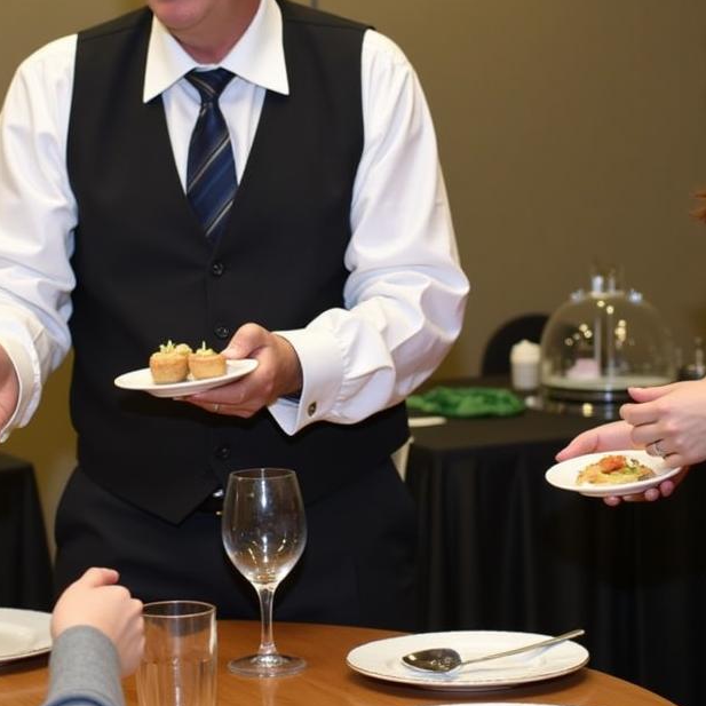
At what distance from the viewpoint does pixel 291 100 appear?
8.29 feet

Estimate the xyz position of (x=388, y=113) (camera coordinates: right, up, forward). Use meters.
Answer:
(0.06, 0.38, 2.53)

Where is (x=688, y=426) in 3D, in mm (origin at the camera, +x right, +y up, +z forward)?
(446, -97, 2170)

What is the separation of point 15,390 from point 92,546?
0.31 metres

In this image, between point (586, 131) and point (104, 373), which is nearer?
point (104, 373)

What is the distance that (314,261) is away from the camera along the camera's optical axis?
2457 mm

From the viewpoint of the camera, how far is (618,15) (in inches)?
235

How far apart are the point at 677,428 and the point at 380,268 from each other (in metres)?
0.54

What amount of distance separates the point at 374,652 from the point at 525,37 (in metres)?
4.14

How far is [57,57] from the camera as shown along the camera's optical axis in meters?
2.57

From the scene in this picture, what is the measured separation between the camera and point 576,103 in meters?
5.90

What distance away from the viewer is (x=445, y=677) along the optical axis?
184 cm

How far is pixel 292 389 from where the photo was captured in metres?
2.28

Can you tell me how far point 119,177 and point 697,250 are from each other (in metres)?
4.09

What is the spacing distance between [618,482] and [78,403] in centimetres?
87

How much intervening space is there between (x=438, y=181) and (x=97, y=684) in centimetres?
130

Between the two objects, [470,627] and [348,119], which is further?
[470,627]

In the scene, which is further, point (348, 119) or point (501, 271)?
point (501, 271)

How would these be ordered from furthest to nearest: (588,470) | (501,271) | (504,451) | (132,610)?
(501,271) > (504,451) > (588,470) > (132,610)

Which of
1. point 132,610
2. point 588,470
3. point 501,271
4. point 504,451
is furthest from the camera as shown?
point 501,271

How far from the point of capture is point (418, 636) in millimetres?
2035

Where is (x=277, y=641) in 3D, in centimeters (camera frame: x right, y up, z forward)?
(-10, -37, 210)

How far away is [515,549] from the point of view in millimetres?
3962
